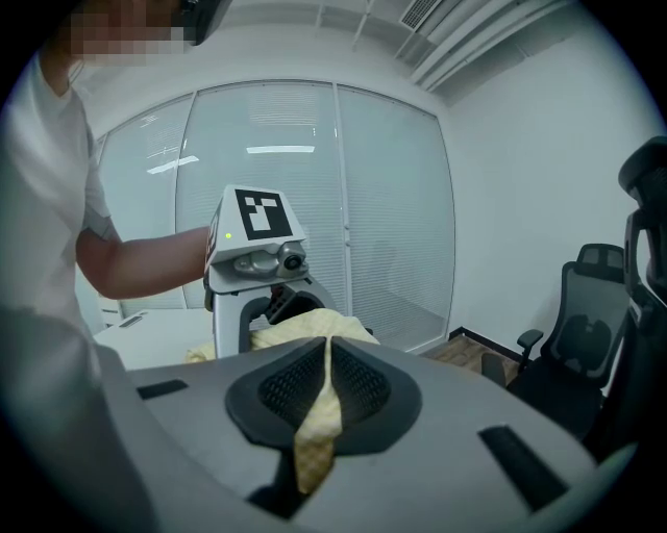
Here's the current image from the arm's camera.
> Who's closer to the camera, pixel (315, 275) or pixel (390, 336)?
(a) pixel (390, 336)
(b) pixel (315, 275)
b
> Roughly how far is pixel (224, 330) from pixel (373, 218) in the actual scene?
(a) 1.051 meters
(b) 1.829 meters
(c) 3.184 meters
a
> What's the distance to pixel (460, 217) from the camera position?
(a) 2.145 meters
(b) 0.659 meters
(c) 0.366 meters
(d) 1.189 meters
d
